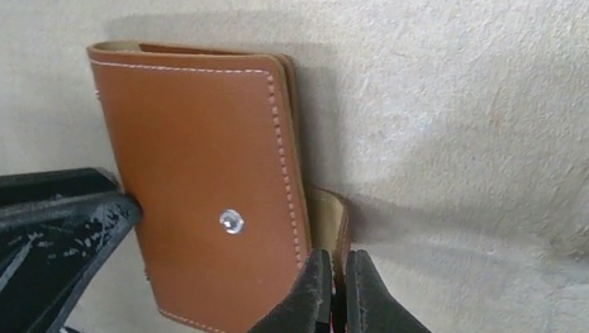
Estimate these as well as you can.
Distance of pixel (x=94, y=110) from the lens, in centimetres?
Pixel (x=94, y=110) has a depth from the camera of 21.6 centimetres.
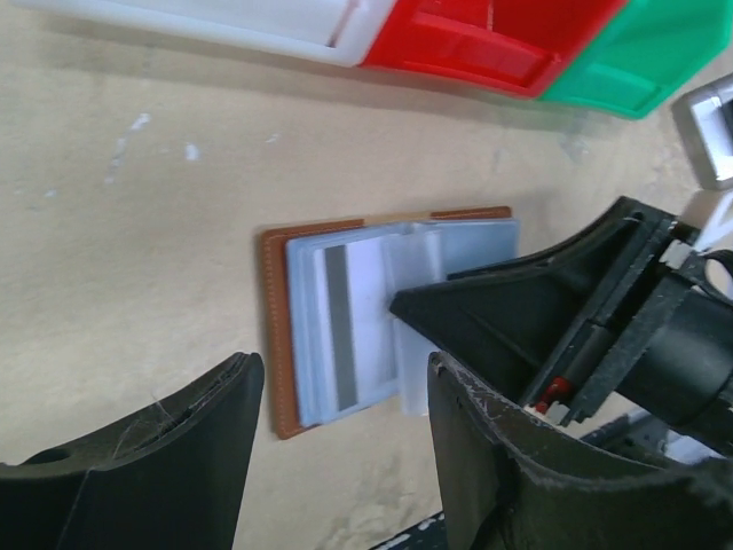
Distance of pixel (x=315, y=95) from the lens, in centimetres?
Pixel (x=315, y=95) has a depth from the camera of 22.8 centimetres.
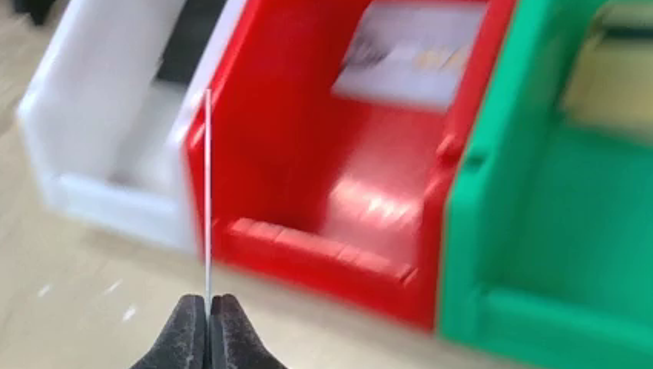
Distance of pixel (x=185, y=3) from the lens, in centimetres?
Pixel (x=185, y=3) has a depth from the camera of 42.5 centimetres.
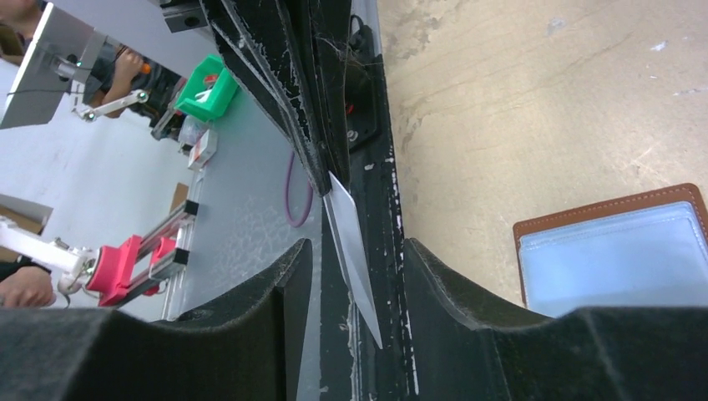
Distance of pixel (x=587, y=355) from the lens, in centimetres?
Pixel (x=587, y=355) has a depth from the camera of 3.4 centimetres.
